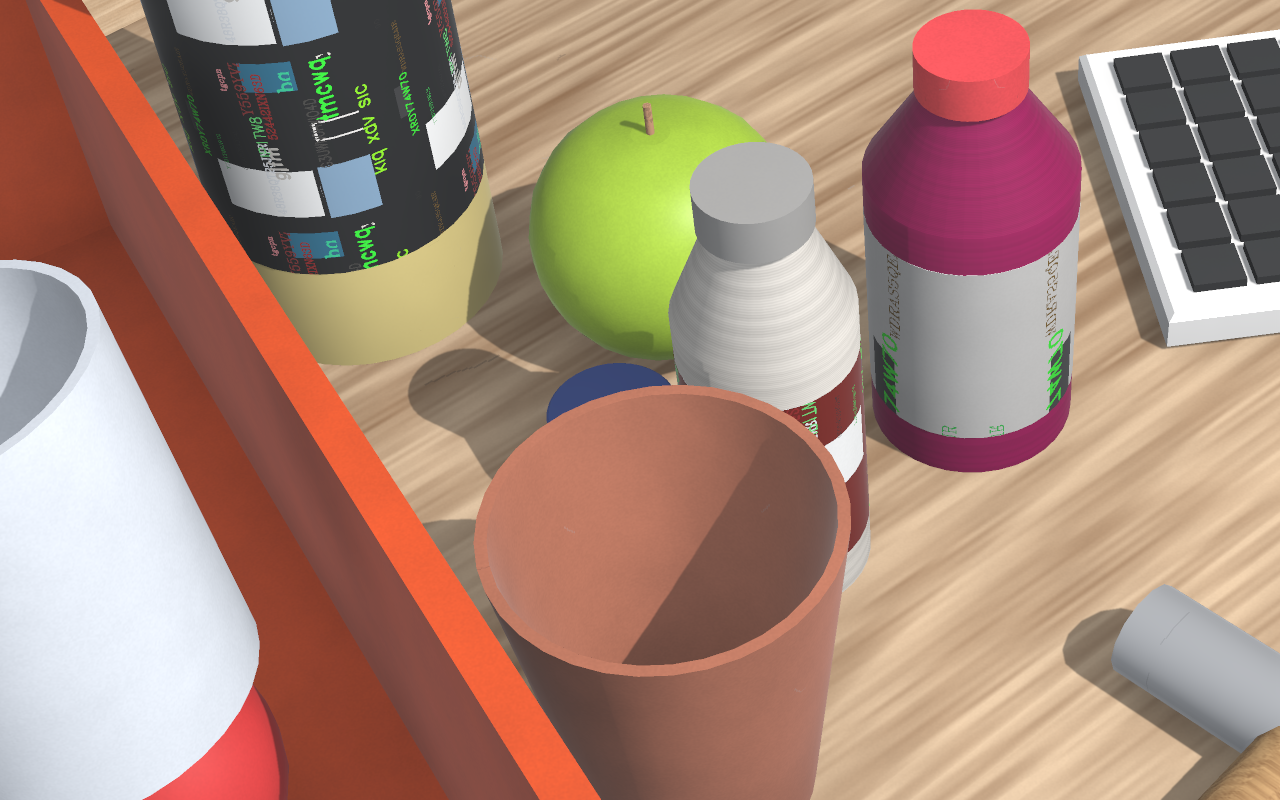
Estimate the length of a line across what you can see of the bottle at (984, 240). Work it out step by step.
Actual size ~ 5.8 cm
Opposite edges: (864, 240), (1078, 240)
Size in pixels = 1078 - 864 = 214 px
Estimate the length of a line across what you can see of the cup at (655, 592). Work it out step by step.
Actual size ~ 8.1 cm
Opposite edges: (485, 592), (841, 592)
Size in pixels = 841 - 485 = 356 px
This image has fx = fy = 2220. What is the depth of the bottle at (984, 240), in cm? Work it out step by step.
Distance = focal length * actual size / size in pixels = 2220 * 5.8 / 214 = 60.2 cm
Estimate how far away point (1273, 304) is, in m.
0.661
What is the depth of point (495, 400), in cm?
68.7
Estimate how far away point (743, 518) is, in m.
0.559
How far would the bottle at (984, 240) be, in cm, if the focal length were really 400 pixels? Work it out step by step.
Distance = focal length * actual size / size in pixels = 400 * 5.8 / 214 = 10.8 cm
